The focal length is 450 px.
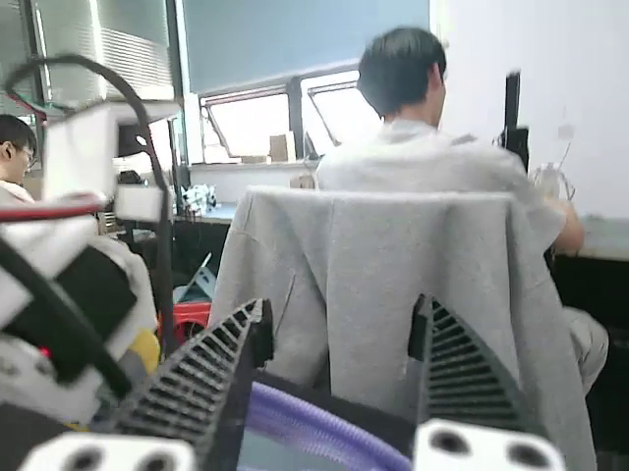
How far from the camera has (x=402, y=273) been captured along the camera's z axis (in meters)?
0.535

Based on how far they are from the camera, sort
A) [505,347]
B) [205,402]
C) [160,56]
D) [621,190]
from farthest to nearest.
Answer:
[160,56] > [621,190] > [505,347] > [205,402]

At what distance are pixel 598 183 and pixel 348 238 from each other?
4.531ft

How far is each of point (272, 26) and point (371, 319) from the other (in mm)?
2177

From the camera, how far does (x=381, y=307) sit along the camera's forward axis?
544 mm

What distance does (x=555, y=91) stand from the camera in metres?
1.597

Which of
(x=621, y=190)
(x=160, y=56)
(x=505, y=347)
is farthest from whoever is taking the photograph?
(x=160, y=56)

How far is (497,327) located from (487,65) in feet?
4.980

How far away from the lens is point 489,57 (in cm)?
172.1

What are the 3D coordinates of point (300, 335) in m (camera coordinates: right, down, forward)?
(-0.011, 0.142, 0.613)

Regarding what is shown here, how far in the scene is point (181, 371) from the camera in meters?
0.096

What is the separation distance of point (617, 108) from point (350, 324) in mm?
1444

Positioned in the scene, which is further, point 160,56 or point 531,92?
point 160,56

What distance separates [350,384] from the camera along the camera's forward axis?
569mm

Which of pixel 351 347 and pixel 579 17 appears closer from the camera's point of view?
pixel 351 347

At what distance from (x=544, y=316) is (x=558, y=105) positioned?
53.93 inches

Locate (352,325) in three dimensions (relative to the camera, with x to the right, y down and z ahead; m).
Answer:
(0.055, 0.118, 0.559)

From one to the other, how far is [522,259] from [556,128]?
1.344 metres

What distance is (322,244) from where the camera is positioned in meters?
0.585

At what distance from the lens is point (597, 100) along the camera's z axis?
1.521 meters

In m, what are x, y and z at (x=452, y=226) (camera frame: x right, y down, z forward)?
(0.167, -0.006, 0.516)

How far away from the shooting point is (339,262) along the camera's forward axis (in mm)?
562

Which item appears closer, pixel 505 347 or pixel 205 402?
pixel 205 402
